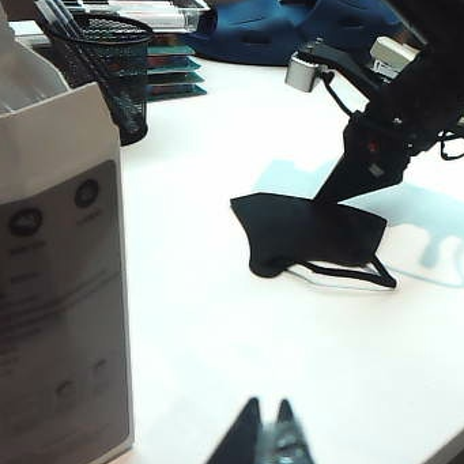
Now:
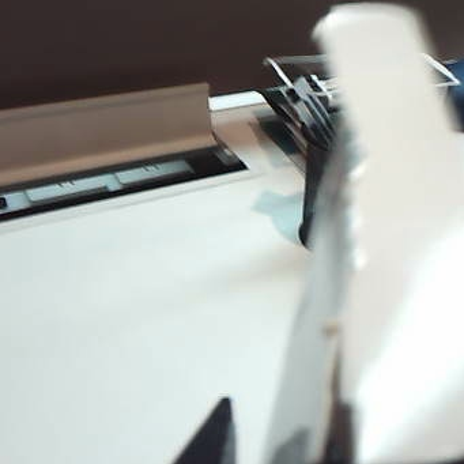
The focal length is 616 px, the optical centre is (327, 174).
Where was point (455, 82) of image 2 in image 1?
[205, 9]
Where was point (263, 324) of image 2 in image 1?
hidden
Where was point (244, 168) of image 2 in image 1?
hidden
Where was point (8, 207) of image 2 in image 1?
out of view
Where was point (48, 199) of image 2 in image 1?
out of view
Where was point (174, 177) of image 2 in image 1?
out of view
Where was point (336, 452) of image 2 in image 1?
on the gripper
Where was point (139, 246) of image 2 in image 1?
out of view
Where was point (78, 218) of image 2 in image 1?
out of view
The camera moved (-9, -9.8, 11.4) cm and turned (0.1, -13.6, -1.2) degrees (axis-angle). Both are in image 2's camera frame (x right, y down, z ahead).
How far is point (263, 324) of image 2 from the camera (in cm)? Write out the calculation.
Same point in image 1: hidden, so can't triangulate
Depth by eye ≈ 42.1 cm
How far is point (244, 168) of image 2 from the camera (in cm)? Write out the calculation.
Same point in image 1: hidden, so can't triangulate
Depth by eye ≈ 61.1 cm
